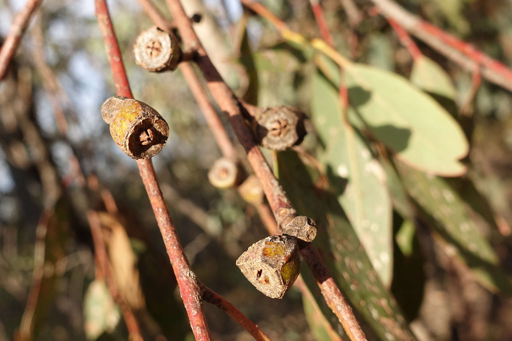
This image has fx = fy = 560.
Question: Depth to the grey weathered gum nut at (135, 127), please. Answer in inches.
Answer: 4.4 in

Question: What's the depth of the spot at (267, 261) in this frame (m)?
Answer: 0.107 m

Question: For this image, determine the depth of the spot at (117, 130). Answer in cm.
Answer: 11.1 cm

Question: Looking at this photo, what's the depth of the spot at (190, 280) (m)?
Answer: 0.110 m

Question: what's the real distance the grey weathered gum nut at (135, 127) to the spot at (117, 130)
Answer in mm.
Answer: 4 mm

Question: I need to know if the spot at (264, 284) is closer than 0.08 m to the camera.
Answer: no

